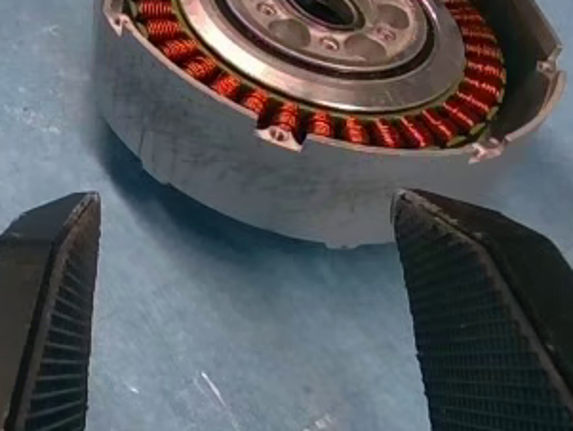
From the lens, the spot at (x=353, y=210) is about 13.7 centimetres away.
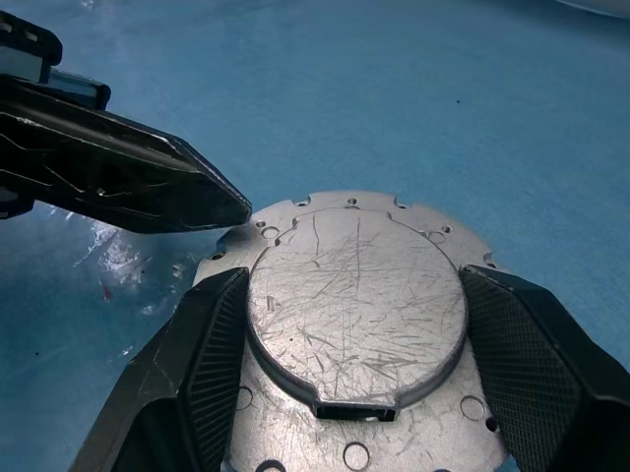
From the lens, the spot at (x=118, y=165) is about 9.7 centimetres away.
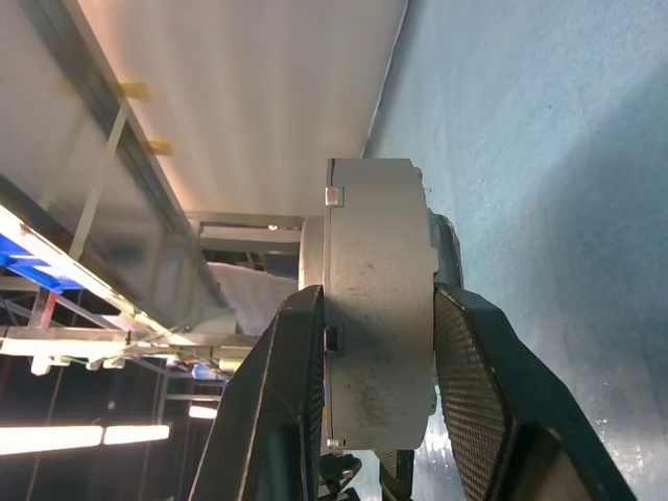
From the lens, the spot at (x=388, y=319) is about 9.2 centimetres away.
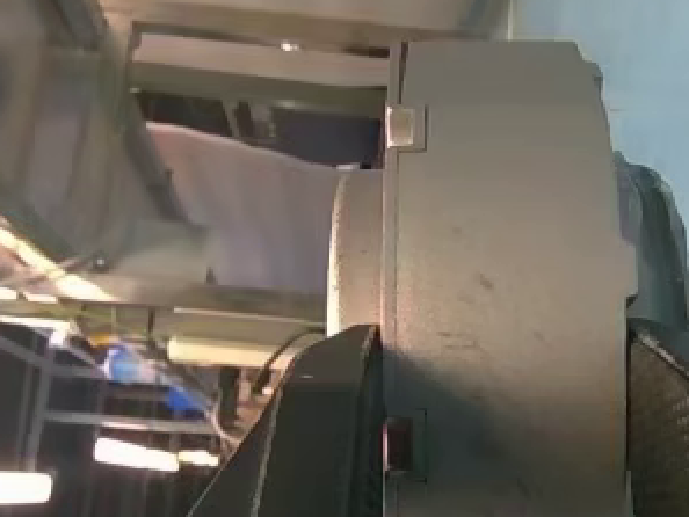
From the lens, the spot at (x=5, y=258) is about 99.1 centimetres away.
